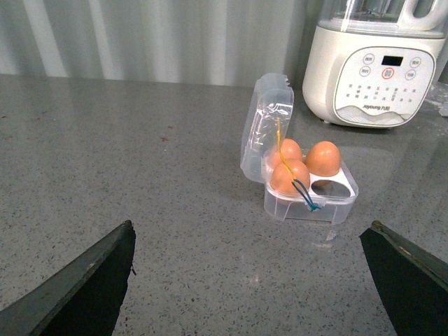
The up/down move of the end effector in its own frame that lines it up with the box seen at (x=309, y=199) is 3.8 in down.
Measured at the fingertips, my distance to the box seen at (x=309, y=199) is 7.8 in.
